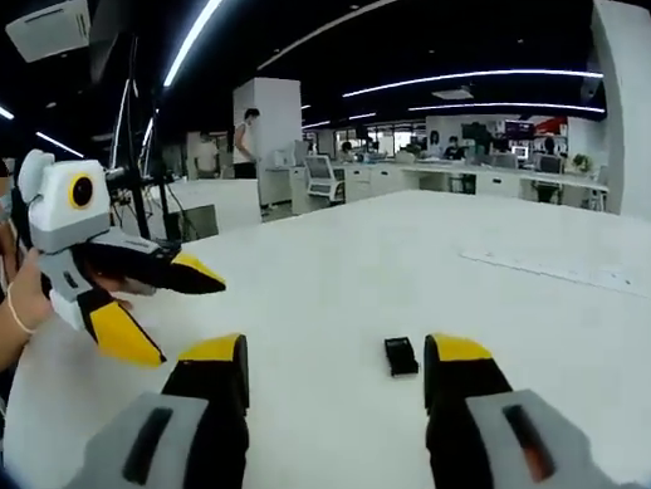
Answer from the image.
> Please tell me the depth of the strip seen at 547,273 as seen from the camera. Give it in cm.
Around 25.9 centimetres.
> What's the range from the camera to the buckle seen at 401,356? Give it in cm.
Around 17.9 centimetres.
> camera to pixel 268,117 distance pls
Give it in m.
Around 4.342 metres.
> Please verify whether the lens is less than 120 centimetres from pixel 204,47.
No.
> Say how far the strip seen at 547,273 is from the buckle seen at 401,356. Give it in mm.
Around 253 millimetres.
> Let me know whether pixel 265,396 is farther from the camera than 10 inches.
No.
